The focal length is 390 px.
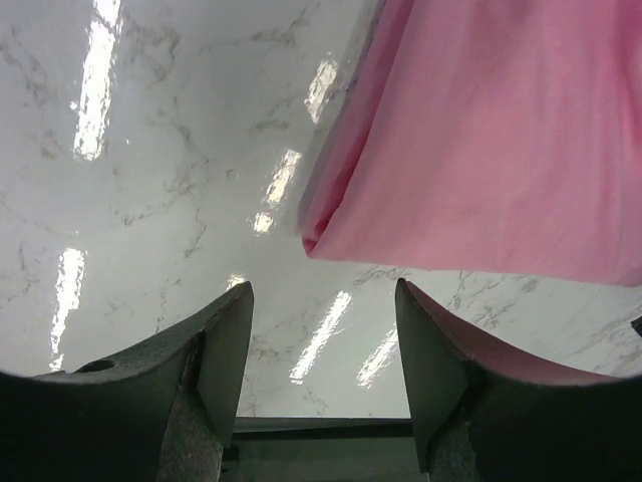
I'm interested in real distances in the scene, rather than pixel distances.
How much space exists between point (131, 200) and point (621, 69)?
23.2 centimetres

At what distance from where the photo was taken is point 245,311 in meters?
0.134

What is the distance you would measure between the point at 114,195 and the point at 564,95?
0.207 meters

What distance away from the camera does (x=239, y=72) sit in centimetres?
14.9

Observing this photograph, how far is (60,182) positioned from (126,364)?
0.381ft

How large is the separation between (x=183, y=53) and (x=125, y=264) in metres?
0.101

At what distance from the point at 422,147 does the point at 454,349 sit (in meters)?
0.117

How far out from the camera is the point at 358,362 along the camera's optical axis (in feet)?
0.938

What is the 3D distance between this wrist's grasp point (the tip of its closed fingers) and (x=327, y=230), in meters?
0.042

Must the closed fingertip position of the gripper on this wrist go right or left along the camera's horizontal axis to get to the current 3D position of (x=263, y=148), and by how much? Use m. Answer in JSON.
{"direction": "left", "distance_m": 0.026}

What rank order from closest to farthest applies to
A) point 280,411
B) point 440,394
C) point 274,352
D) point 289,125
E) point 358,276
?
1. point 440,394
2. point 289,125
3. point 358,276
4. point 274,352
5. point 280,411

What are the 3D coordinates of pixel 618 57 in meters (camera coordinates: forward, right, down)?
(0.179, 0.135, -0.085)

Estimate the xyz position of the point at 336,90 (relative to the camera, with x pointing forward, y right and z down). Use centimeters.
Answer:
(16.3, 0.4, -6.3)

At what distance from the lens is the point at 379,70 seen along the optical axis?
159mm

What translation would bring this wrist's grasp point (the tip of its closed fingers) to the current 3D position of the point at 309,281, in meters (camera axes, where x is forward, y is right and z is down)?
(0.075, -0.008, 0.003)

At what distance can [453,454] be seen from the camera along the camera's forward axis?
0.082 metres

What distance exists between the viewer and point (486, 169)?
19.5cm

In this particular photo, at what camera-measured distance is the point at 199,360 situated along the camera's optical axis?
87 millimetres

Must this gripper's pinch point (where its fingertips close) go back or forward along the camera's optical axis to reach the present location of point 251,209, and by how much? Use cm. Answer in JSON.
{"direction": "forward", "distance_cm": 3.7}

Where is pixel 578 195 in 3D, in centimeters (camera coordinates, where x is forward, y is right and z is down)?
(22.2, 14.3, -2.7)

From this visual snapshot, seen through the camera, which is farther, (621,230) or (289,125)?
(621,230)

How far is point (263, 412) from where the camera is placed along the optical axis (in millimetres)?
293

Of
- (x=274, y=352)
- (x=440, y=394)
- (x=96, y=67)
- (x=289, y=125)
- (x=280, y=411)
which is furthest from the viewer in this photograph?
(x=280, y=411)

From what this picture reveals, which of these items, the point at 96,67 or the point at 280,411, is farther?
the point at 280,411

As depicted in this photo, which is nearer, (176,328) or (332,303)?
(176,328)

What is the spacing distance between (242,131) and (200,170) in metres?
0.025

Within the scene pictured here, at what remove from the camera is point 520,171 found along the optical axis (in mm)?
201
